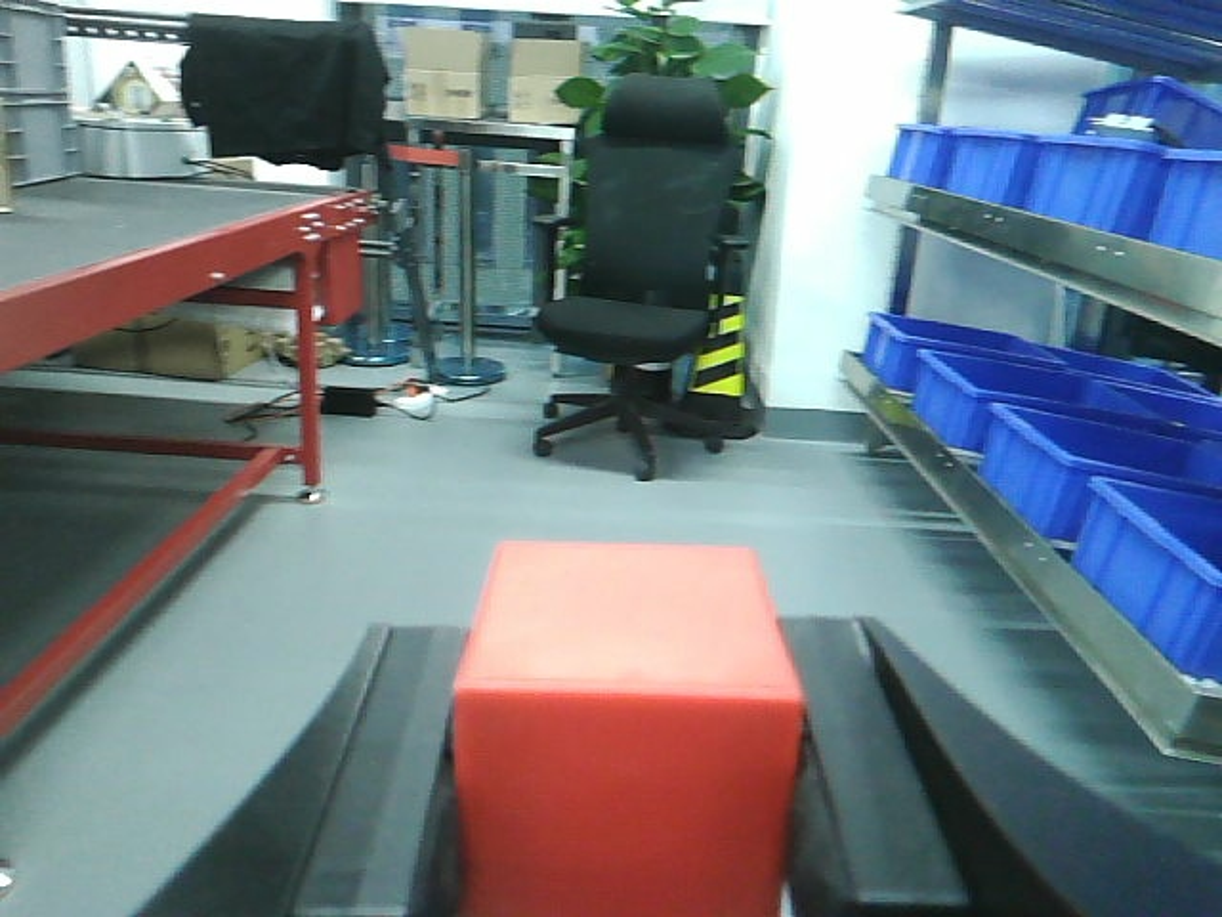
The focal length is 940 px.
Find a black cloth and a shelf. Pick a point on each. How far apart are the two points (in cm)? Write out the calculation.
Black cloth: pixel (287, 86), depth ≈ 242.7 cm
Shelf: pixel (1032, 239), depth ≈ 176.6 cm
Offset across the image ≈ 169.6 cm
Depth offset = 242.7 - 176.6 = 66.1 cm
Distance = sqrt(offset across the image^2 + depth offset^2) = sqrt(169.6^2 + 66.1^2) = 182.0 cm
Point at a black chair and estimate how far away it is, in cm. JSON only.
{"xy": [640, 230], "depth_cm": 302.9}
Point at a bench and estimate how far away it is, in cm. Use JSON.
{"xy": [182, 258], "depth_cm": 170.8}
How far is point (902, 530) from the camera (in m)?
2.54
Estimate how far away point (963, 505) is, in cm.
193.1
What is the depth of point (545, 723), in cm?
8.4
